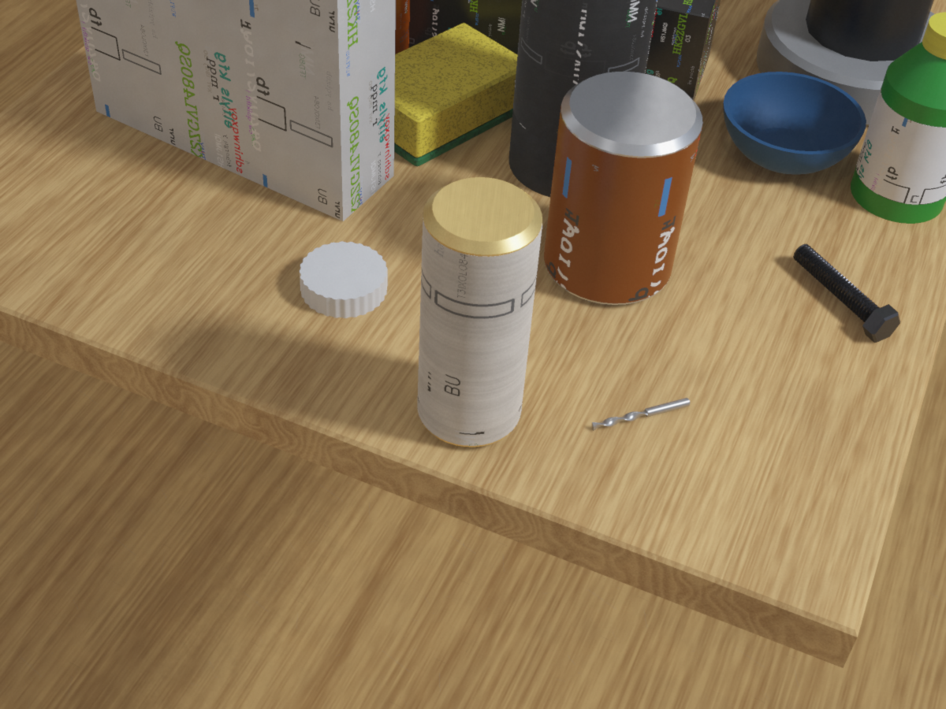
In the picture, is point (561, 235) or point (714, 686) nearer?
point (561, 235)

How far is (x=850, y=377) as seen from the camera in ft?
2.320

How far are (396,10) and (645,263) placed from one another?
0.258 metres

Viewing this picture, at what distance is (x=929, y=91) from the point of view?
745 millimetres

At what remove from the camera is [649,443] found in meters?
0.667

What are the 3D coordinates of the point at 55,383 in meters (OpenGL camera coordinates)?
(-0.554, -0.038, -1.746)

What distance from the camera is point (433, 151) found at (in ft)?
2.694

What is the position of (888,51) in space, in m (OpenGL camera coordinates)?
(0.272, 0.199, -0.862)

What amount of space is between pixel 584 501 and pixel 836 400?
0.512 ft

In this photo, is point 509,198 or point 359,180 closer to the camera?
point 509,198

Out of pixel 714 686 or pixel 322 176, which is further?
pixel 714 686

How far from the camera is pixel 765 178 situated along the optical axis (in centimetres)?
82.8

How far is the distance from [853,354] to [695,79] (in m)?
0.234

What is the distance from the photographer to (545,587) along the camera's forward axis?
1.556m

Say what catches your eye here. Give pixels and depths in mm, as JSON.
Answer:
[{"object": "sponge", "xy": [450, 92], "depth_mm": 814}]

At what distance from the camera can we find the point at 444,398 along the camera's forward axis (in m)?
0.634

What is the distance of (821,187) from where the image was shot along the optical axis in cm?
82.4

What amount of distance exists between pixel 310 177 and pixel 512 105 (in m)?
0.158
